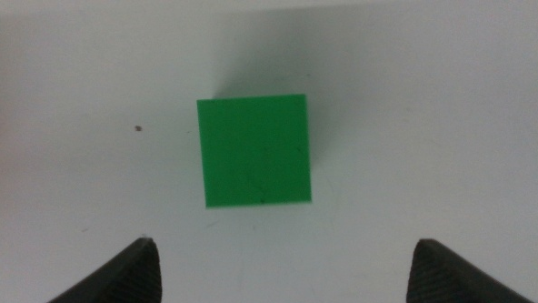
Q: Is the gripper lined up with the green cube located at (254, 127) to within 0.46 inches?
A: no
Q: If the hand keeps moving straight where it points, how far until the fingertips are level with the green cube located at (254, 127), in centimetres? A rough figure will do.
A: 8 centimetres
